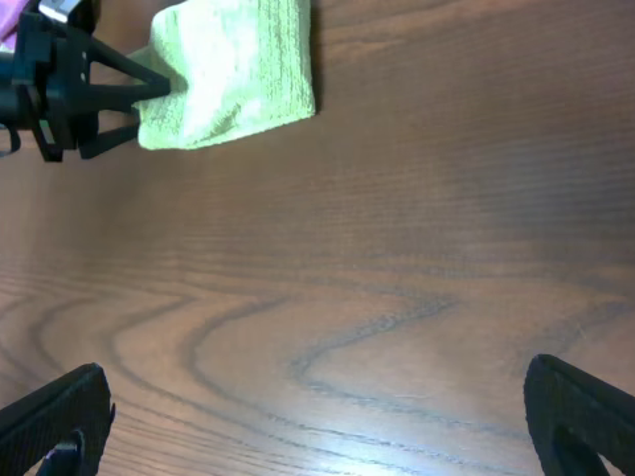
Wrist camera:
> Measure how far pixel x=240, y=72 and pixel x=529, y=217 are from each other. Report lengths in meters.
0.224 meters
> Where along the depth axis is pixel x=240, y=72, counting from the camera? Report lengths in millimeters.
320 millimeters
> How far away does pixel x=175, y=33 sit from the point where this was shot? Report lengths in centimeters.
34.6 centimeters
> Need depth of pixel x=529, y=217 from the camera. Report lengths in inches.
9.2 inches
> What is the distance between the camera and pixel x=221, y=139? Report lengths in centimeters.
34.9 centimeters
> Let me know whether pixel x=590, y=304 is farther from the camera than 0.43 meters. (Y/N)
N
